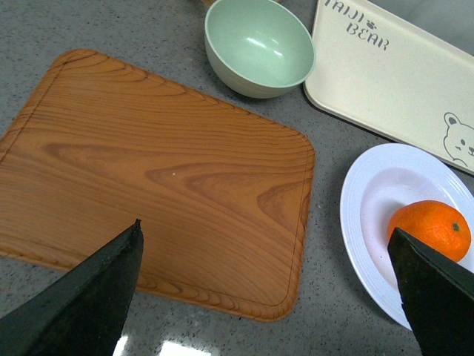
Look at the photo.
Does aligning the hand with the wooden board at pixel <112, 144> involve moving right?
no
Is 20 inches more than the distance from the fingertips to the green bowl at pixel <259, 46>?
yes
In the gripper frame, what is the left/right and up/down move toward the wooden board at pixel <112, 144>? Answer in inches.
5.1 inches left and 1.7 inches down.
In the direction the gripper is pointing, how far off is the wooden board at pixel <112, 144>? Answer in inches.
7.3 inches forward.
